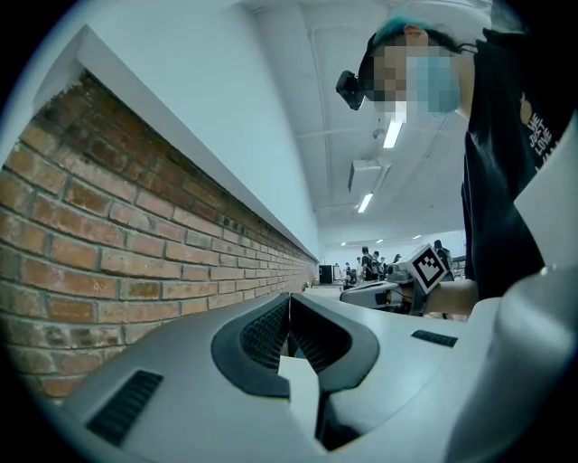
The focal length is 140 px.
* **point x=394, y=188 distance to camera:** 328.4 centimeters
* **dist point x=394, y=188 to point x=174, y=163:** 457.7 centimeters
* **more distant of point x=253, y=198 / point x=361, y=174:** point x=361, y=174
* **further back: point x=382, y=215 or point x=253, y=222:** point x=382, y=215
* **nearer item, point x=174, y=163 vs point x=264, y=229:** point x=174, y=163
